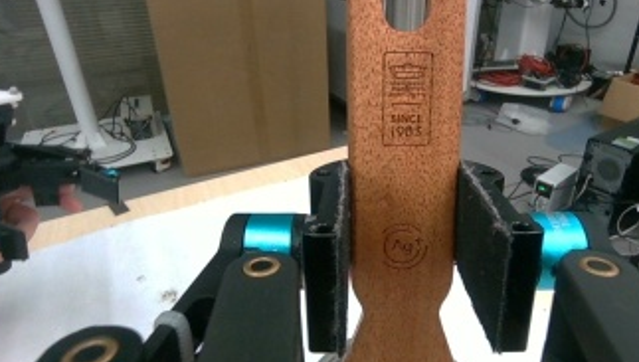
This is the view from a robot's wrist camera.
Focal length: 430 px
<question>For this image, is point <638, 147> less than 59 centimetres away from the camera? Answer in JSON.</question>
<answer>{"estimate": false}</answer>
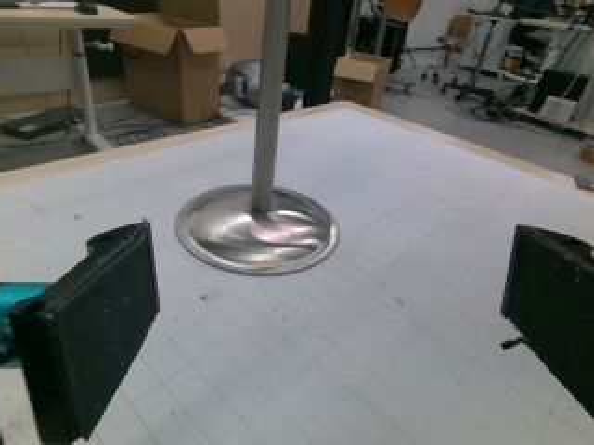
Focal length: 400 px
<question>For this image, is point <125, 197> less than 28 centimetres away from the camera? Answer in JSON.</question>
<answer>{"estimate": false}</answer>
